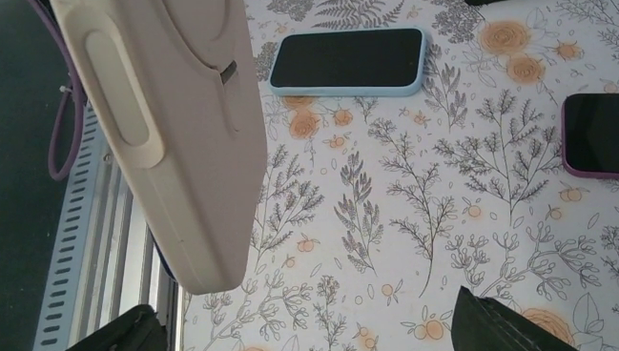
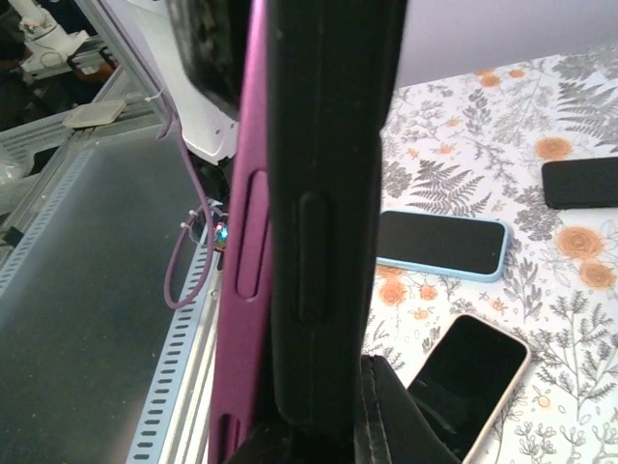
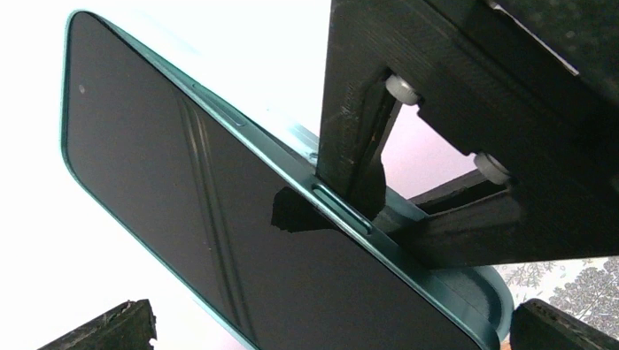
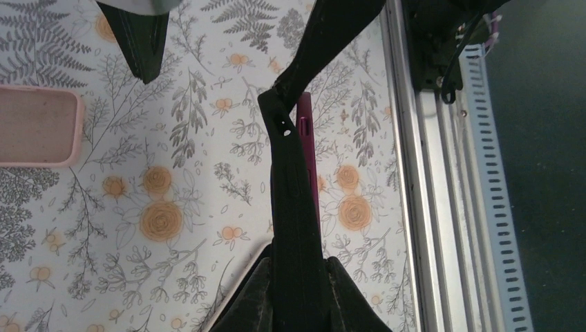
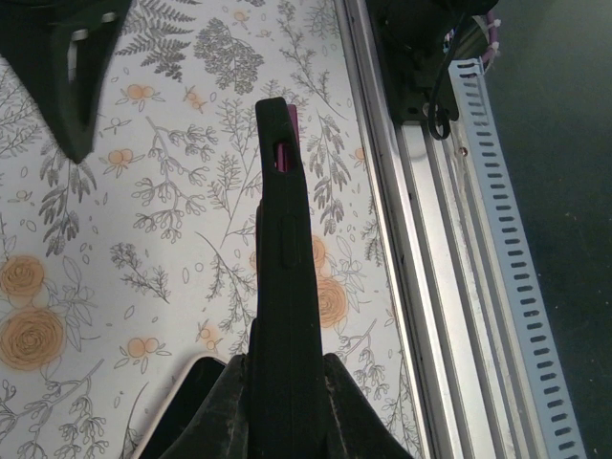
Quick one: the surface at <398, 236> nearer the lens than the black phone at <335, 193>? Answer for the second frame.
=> no
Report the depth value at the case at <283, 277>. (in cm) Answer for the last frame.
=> around 8.8 cm
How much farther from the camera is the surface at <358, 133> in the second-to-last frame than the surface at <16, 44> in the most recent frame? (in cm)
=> 23.7 cm
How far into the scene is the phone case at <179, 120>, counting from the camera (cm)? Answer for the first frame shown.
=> around 7.5 cm
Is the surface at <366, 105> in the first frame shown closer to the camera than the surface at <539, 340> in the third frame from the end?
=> no
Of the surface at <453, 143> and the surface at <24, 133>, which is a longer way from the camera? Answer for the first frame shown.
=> the surface at <24, 133>
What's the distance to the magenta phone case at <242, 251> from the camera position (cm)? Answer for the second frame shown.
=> around 6.3 cm
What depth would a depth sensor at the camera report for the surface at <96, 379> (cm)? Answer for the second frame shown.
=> around 50.4 cm
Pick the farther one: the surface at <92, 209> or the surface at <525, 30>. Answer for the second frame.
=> the surface at <92, 209>
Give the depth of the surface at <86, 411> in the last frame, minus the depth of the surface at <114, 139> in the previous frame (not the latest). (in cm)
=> -4.4 cm
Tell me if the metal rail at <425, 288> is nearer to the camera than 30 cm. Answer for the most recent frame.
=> no
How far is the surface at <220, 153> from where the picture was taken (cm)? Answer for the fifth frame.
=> around 32.6 cm
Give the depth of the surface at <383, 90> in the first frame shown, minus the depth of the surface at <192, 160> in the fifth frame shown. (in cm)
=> 5.7 cm
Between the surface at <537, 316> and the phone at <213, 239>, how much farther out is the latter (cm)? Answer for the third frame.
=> around 4.4 cm
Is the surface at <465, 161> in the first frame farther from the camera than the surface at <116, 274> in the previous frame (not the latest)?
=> yes
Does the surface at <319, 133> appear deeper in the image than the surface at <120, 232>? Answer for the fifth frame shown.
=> yes
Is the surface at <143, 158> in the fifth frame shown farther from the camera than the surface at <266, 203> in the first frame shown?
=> no
